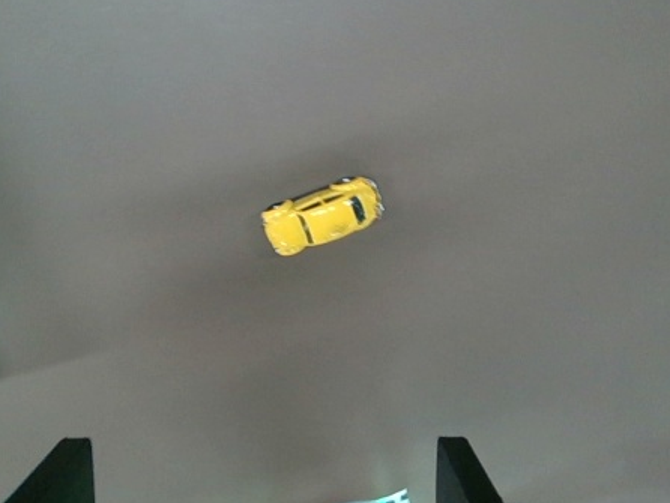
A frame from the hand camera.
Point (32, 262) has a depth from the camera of 533 millimetres.
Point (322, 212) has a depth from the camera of 508 millimetres.
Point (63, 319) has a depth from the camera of 558 millimetres.
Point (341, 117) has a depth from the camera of 514 millimetres.
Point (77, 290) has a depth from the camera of 549 millimetres.
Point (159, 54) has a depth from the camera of 477 millimetres.
